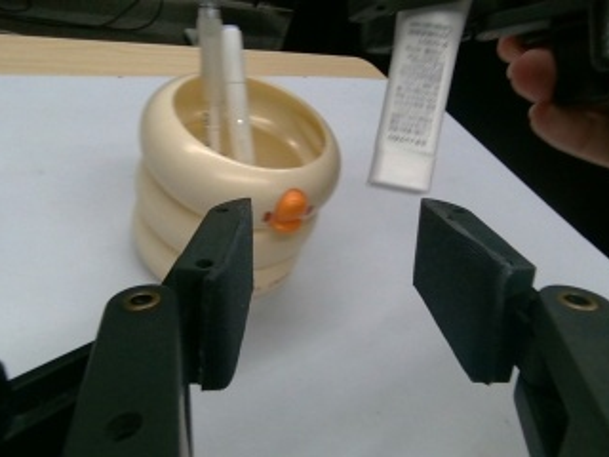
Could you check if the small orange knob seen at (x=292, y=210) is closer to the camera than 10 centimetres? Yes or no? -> No.
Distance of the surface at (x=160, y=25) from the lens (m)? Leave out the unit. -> 1.752
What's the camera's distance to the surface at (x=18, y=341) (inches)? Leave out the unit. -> 7.6
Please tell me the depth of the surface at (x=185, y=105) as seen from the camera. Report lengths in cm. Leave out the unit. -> 21.3
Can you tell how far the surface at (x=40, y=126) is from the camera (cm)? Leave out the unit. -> 28.8
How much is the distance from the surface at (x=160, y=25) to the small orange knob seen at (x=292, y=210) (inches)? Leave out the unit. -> 74.2
